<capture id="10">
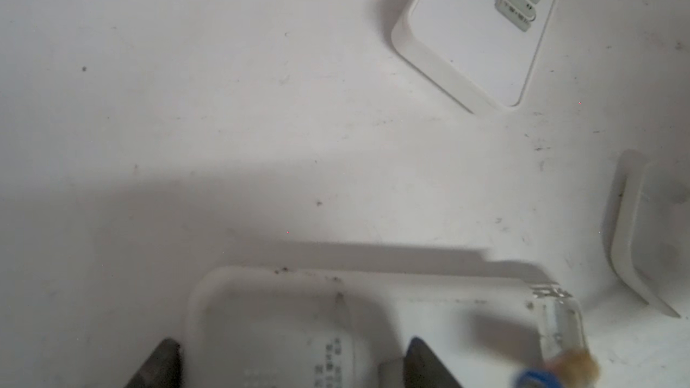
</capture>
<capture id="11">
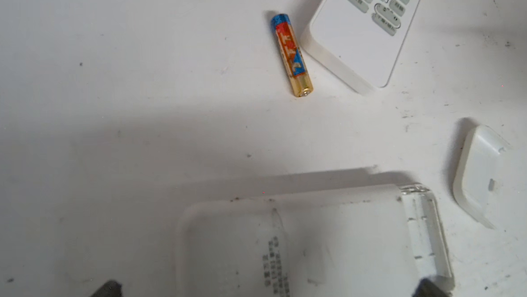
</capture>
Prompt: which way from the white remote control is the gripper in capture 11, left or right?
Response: left

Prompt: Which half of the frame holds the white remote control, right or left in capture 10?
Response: right

